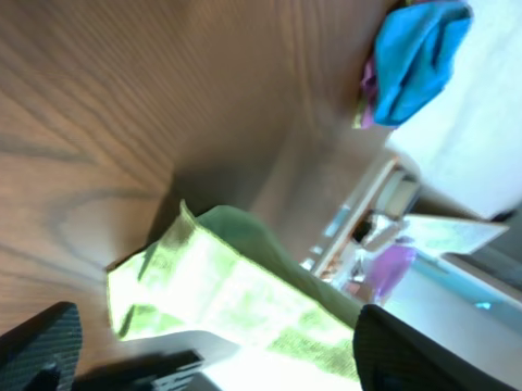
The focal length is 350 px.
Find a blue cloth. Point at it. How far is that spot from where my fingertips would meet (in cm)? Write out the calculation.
Where the fingertips would meet: pixel (210, 321), depth ~ 9.5 cm
Blue cloth: pixel (424, 28), depth ~ 45.9 cm
Forward = object depth - fingertip depth = 45.9 - 9.5 = 36.4 cm
Right of the fingertips ~ 27.8 cm
Down from the fingertips ~ -25.4 cm
Total distance = sqrt(forward**2 + right**2 + down**2) = sqrt(36.4**2 + 27.8**2 + (-25.4)**2) = 52.4 cm
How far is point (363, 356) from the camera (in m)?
0.09
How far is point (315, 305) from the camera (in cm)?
28.4
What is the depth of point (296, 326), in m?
0.30
